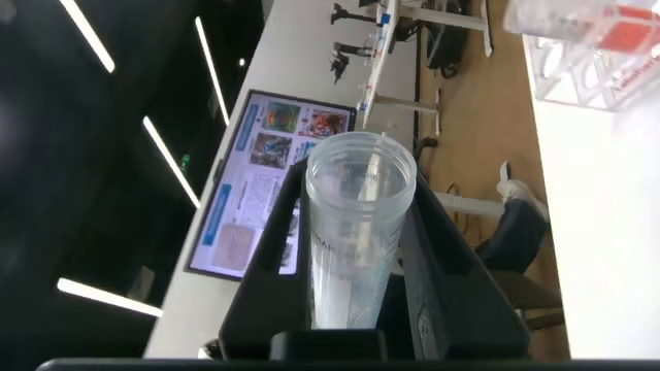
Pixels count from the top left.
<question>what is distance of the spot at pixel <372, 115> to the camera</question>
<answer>12.9 ft</answer>
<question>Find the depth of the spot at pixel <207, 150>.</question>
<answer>19.8 ft</answer>
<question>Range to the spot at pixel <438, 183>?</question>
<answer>9.3 ft</answer>
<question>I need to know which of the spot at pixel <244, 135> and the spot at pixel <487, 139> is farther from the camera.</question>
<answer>The spot at pixel <244, 135></answer>
